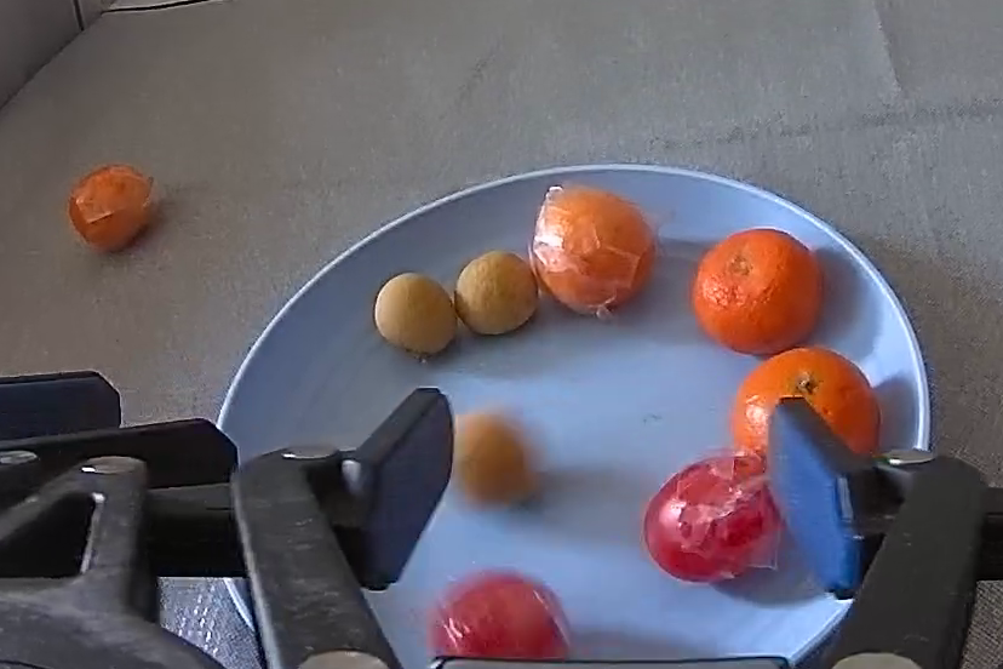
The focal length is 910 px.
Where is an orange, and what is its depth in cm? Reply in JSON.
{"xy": [757, 286], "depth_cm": 25.0}
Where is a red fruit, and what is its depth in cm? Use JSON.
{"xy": [496, 615], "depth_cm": 18.7}
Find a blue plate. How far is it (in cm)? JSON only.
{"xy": [617, 401], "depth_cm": 26.0}
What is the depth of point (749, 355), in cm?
26.3
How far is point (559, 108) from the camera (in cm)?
38.9
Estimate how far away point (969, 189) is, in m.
0.306
